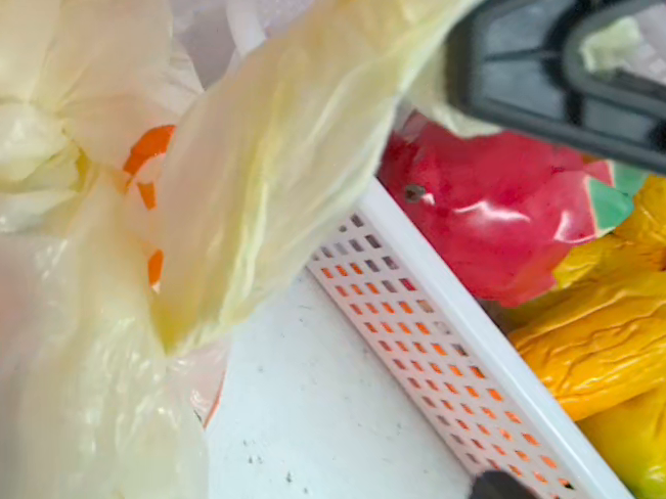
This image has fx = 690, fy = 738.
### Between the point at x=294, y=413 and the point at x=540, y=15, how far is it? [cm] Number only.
27.0

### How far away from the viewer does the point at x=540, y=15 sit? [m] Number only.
0.099

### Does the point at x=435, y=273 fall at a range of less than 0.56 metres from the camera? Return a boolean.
true

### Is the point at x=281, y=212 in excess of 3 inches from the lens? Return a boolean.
true

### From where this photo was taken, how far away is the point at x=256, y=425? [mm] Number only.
332

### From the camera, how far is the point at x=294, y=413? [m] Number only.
0.346

